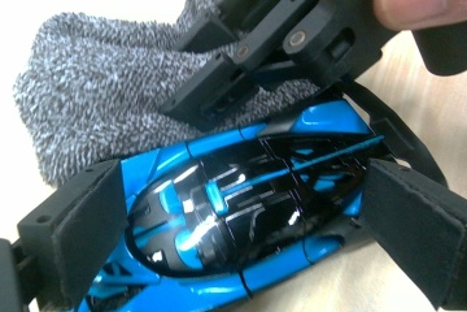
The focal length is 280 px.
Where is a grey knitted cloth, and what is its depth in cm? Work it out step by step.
Location: (105, 72)
Edges: (19, 113), (192, 53)
Span in pixels = √((192 − 19)² + (113 − 53)²) = 183 px
Real span ≈ 7.6 cm
Depth = focal length × real span ÷ span in pixels = 280 × 7.6 ÷ 183 = 11.6 cm
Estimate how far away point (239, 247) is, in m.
0.092
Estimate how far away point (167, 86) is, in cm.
12.2
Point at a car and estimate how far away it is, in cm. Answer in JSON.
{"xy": [243, 195], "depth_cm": 9.4}
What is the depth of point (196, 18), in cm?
14.7
